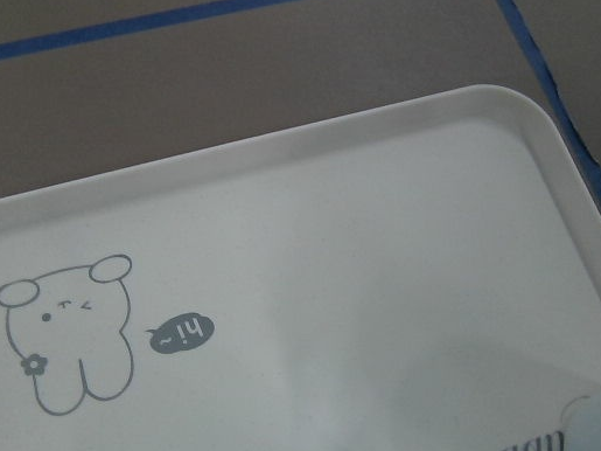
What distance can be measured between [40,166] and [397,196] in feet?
0.577

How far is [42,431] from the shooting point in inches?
8.59

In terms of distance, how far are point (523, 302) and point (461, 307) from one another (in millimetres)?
30

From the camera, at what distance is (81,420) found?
0.727ft

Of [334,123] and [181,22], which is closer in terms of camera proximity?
[334,123]

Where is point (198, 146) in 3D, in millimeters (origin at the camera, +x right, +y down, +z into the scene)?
(-51, -40, 273)

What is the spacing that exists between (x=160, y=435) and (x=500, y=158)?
0.212m

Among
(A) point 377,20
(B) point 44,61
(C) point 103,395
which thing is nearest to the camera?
(C) point 103,395

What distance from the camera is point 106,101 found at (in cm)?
27.7

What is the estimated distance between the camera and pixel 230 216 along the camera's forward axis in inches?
10.25

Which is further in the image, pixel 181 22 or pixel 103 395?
pixel 181 22

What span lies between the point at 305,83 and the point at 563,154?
0.137 metres

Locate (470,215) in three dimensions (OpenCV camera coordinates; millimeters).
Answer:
(84, -5, 273)

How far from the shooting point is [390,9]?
31.4 cm

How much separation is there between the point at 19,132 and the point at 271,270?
14.4cm

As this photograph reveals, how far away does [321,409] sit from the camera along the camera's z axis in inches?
9.20

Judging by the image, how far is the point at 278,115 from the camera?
28.4 cm

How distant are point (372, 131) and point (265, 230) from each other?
7.7 cm

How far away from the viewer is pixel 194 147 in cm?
27.3

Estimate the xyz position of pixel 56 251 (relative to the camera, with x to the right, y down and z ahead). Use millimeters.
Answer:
(-112, 12, 245)

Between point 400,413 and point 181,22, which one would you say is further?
point 181,22

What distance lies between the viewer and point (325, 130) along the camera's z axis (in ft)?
0.905

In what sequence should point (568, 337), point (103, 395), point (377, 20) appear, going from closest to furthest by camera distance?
point (103, 395) < point (568, 337) < point (377, 20)
